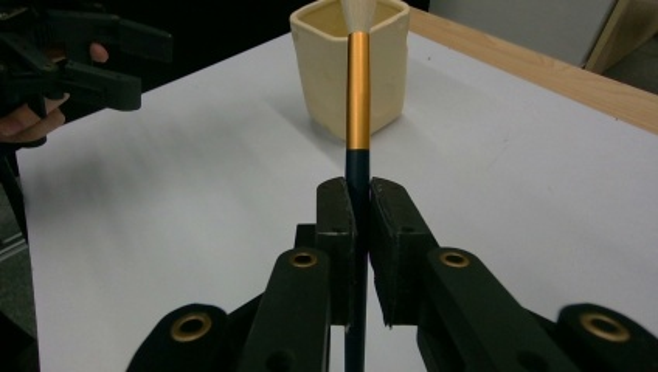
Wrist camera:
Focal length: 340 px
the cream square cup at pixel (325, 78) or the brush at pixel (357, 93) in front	brush
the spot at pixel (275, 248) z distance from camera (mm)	263
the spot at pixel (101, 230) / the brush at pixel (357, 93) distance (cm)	29.9
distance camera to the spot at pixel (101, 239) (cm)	28.8
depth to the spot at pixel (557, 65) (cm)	41.2
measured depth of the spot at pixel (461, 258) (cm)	7.1
